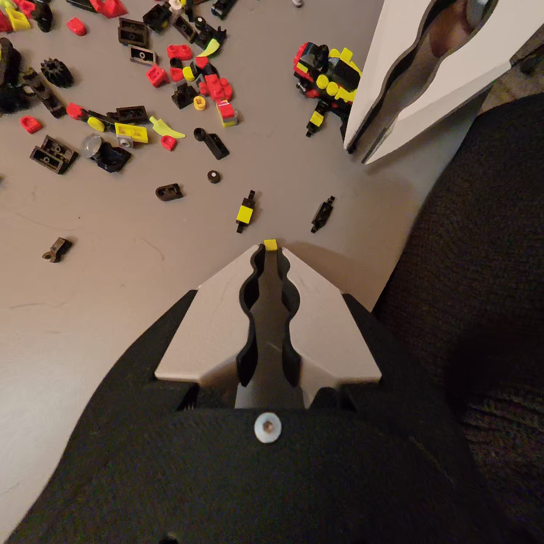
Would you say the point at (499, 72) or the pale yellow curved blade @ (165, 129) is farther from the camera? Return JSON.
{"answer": "pale yellow curved blade @ (165, 129)"}
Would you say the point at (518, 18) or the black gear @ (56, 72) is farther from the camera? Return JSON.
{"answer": "black gear @ (56, 72)"}
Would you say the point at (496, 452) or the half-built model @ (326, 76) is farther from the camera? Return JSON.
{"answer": "half-built model @ (326, 76)"}
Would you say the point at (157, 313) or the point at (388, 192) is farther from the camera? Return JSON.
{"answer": "point at (388, 192)"}
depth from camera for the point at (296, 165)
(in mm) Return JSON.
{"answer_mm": 167}
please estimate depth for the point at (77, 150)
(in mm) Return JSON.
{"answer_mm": 136}
